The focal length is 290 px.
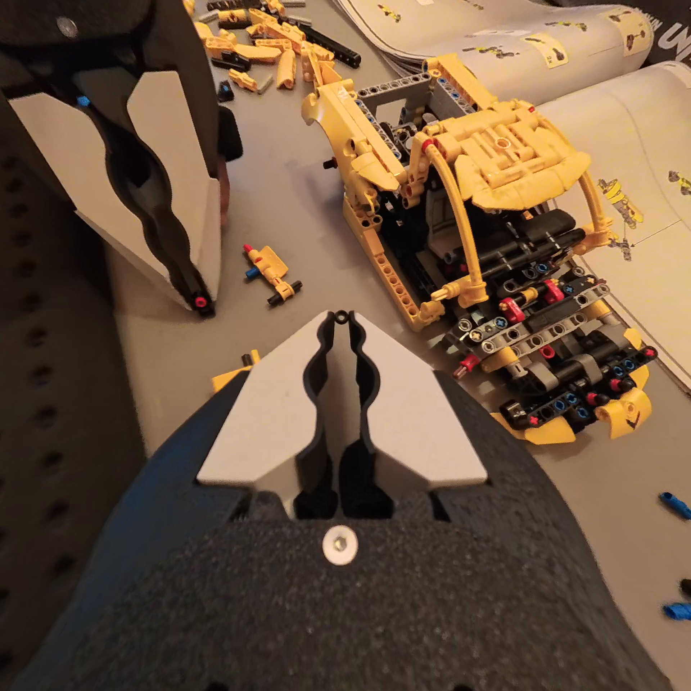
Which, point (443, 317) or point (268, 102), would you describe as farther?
point (268, 102)

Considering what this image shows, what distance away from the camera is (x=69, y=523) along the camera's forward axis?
0.395 feet

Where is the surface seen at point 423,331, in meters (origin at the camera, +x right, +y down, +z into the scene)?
(0.048, -0.009, 0.180)

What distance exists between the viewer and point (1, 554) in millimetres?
115

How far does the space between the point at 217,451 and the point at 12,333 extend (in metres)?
0.16

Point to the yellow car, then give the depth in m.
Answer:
(486,261), 0.149 m

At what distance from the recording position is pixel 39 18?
107 millimetres

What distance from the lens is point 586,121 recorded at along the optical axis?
212mm

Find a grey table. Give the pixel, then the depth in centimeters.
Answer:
(291,194), 21.2 centimeters

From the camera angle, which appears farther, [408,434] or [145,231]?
[145,231]

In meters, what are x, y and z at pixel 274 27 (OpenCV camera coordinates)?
(-0.065, -0.289, 0.264)

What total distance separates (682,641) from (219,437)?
0.22 meters

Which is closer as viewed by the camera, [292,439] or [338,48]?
[292,439]

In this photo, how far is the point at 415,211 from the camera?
17.6 cm

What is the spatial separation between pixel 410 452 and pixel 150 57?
0.598 ft

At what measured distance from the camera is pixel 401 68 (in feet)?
0.85

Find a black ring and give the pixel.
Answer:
[340, 317]

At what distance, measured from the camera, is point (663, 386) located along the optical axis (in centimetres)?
17.4

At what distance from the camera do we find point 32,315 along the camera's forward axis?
0.15m

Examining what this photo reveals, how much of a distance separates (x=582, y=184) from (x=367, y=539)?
0.19 m
